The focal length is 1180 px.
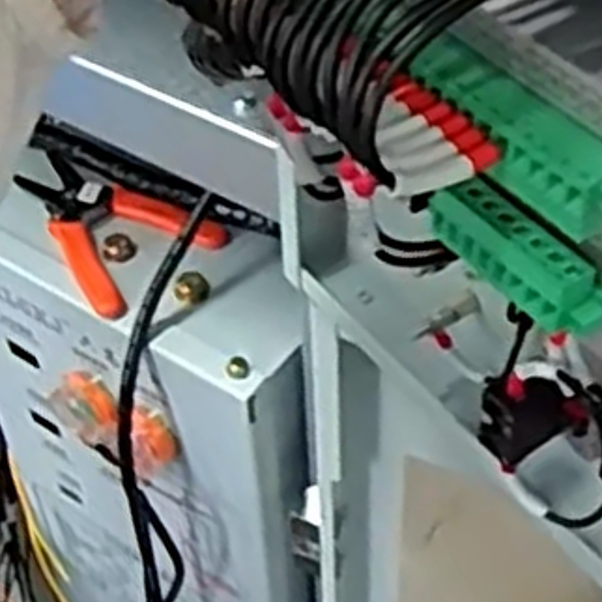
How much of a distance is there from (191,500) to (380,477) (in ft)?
0.535

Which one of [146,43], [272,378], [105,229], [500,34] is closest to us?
[500,34]

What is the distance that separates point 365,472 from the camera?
2.147 feet

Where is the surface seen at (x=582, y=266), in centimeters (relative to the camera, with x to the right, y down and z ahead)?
(5.9, -0.7, 25.5)

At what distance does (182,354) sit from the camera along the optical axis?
68.5 cm

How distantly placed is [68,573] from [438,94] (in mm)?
853

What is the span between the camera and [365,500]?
0.679 metres

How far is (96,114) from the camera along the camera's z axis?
60.6cm

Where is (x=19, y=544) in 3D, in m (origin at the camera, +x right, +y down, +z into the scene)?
(-0.264, 0.229, 1.101)

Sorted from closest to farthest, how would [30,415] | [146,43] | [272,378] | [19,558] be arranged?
[146,43]
[272,378]
[30,415]
[19,558]

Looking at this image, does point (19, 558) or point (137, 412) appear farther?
point (19, 558)

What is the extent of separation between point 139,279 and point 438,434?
0.699 ft

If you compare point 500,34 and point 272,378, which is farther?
point 272,378

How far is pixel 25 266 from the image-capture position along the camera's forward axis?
72.8 centimetres

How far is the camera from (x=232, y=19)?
9.72 inches

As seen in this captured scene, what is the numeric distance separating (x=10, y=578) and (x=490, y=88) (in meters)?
0.978

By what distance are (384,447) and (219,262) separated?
0.165 m

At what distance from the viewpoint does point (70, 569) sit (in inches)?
40.00

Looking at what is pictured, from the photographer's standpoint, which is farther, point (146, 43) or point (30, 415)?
point (30, 415)

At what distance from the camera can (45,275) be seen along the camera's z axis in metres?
0.724

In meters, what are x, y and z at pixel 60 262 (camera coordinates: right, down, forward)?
(-0.149, -0.024, 0.726)

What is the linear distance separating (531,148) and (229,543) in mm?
597

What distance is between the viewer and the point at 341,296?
1.717ft
